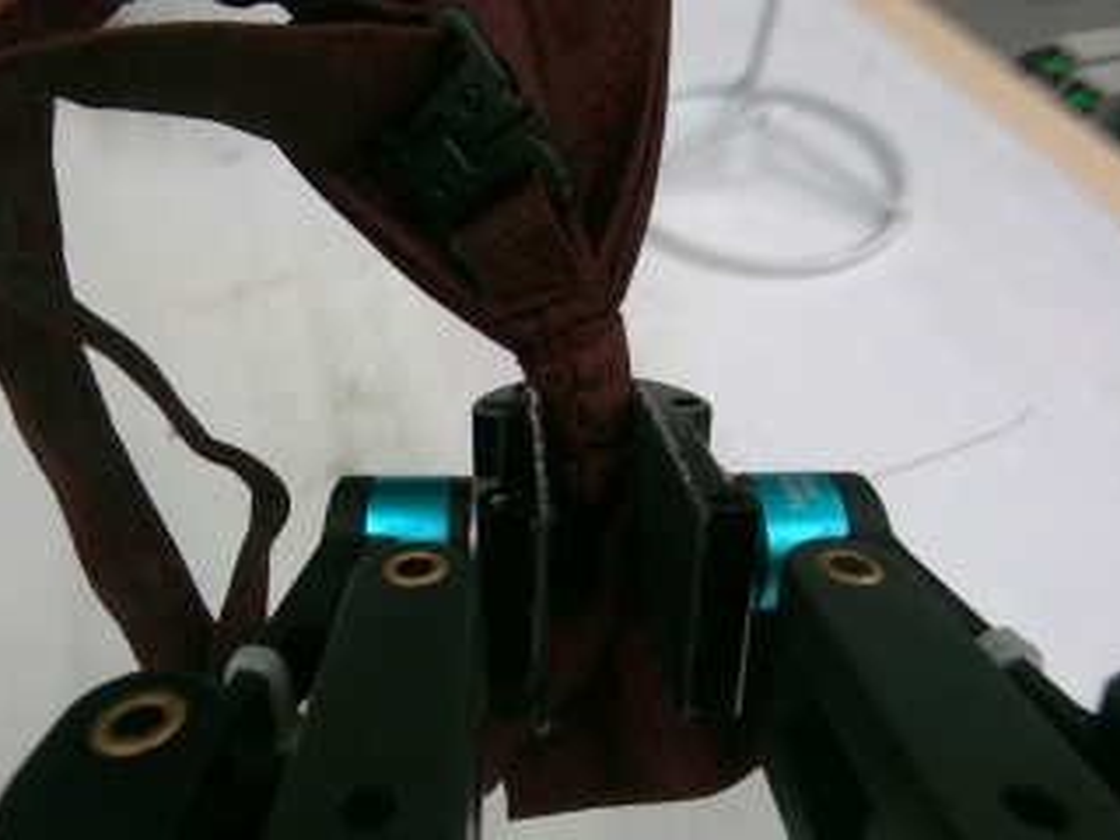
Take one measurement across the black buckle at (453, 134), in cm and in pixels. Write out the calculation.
True size ~ 1.6 cm
Edges: (404, 164), (515, 98)
Size in pixels = sqrt((515 - 404)**2 + (164 - 98)**2) = 129 px
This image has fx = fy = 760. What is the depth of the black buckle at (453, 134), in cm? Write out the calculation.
Depth = focal length * true size / size in pixels = 760 * 1.6 / 129 = 9.4 cm
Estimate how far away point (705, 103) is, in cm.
37.5
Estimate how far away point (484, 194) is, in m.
0.098
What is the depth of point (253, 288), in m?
0.297
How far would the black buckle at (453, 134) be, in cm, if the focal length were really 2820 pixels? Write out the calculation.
Depth = focal length * true size / size in pixels = 2820 * 1.6 / 129 = 35.0 cm
